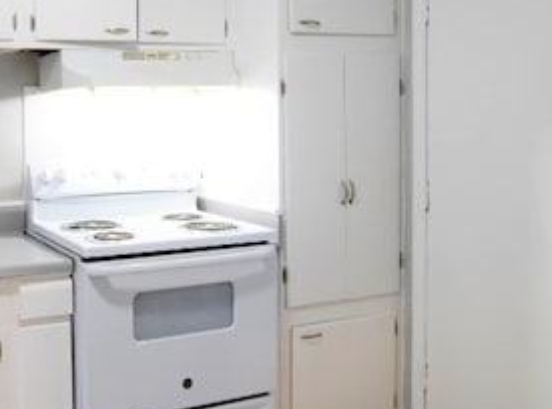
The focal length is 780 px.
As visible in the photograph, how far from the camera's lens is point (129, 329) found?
106 inches

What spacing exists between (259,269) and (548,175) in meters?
1.06

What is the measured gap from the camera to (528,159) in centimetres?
285

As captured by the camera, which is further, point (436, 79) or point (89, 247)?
point (436, 79)

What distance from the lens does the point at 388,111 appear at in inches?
129

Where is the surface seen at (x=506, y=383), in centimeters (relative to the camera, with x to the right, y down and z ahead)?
(82, 64, 302)

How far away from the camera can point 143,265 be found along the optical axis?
2676mm

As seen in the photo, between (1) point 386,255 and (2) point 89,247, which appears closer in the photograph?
(2) point 89,247

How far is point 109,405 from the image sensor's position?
8.74 feet

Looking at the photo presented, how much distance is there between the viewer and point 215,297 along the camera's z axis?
9.55 ft

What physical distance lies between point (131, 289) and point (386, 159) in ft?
4.08

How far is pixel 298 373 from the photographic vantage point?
3189 mm

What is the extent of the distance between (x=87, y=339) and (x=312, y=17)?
1.50 m

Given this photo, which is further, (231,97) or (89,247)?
(231,97)

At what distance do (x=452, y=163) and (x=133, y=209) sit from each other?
4.33 feet

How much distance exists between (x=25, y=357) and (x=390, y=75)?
1825 mm

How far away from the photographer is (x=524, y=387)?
2.95m

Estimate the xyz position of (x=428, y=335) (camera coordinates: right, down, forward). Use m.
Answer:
(0.61, 0.53, 3.34)

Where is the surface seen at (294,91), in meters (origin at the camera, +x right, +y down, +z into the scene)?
(0.07, -0.45, 3.05)

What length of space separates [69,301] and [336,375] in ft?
3.92

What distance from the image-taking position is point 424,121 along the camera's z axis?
3235mm
